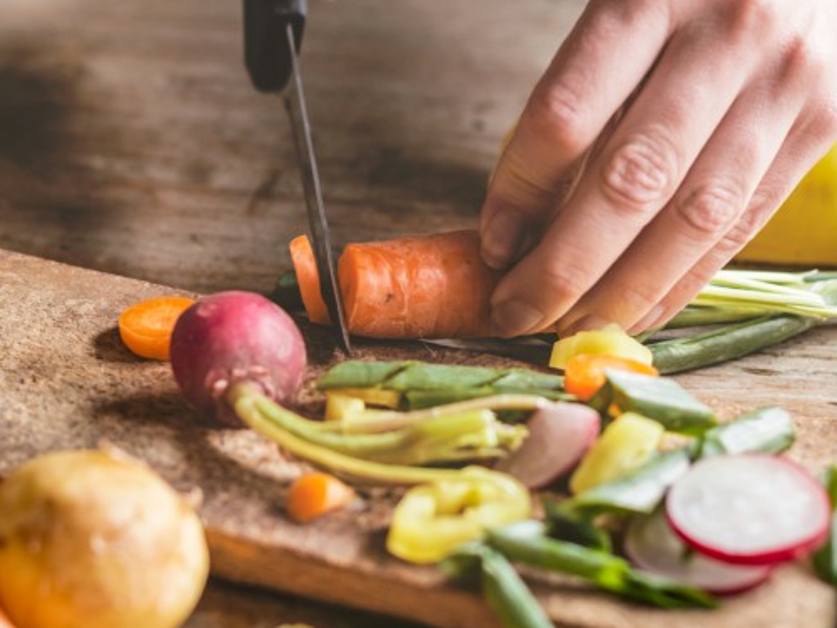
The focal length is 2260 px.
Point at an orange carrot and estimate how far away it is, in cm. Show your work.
Location: (405, 286)
Edges: (298, 279), (493, 291)
Span in the image = sqrt((493 - 298)^2 + (291 - 279)^2) = 195 px
Physical span: about 5.7 cm
Depth = focal length * physical span / span in the image = 2260 * 5.7 / 195 = 66.1 cm
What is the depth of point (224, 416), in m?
0.61
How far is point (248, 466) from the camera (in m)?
0.60
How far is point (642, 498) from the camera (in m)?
0.56
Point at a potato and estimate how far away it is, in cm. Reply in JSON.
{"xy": [91, 553], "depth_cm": 54.4}
